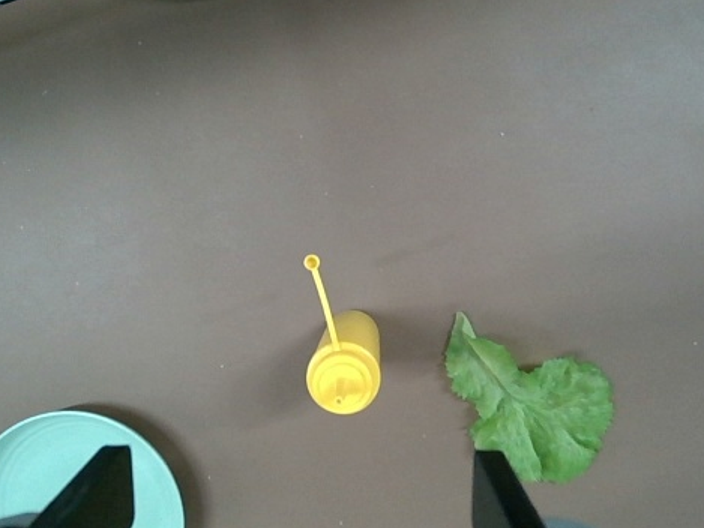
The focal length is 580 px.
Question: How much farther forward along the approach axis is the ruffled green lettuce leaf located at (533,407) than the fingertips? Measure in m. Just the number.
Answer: 0.315

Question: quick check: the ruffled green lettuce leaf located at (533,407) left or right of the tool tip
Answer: right

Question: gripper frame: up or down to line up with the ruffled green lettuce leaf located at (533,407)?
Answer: down

